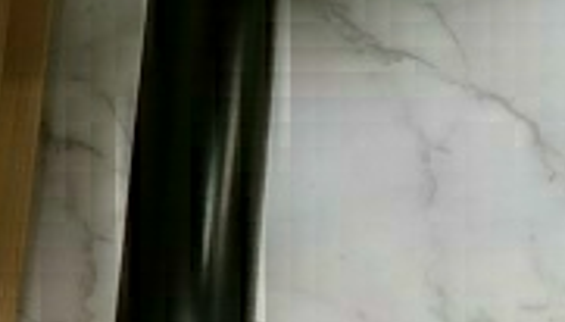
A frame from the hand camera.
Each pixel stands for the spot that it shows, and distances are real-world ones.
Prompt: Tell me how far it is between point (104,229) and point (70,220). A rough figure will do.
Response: Around 1cm, point to point.

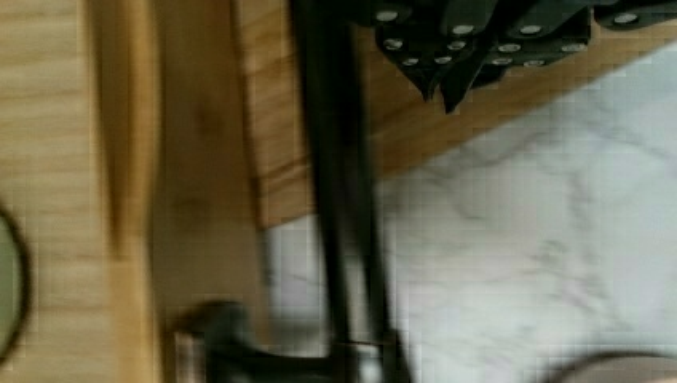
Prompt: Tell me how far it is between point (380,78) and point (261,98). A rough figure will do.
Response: Around 6cm, point to point.

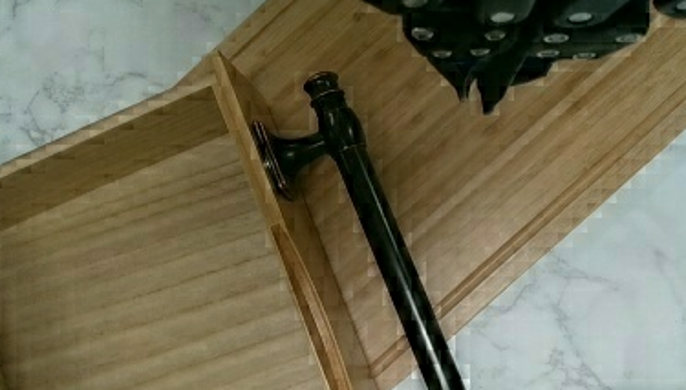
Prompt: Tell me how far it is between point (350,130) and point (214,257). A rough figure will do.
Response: Around 15cm, point to point.

